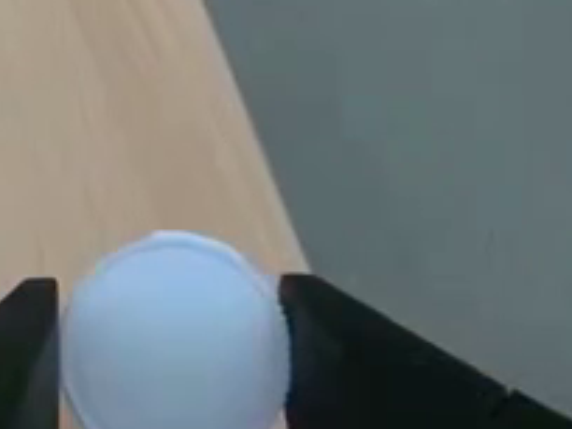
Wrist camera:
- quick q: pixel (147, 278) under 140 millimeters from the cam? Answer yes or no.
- Yes.
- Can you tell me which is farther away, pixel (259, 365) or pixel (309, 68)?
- Pixel (309, 68).
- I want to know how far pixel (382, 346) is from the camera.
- 88 millimeters.
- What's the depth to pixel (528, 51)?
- 1305 millimeters.
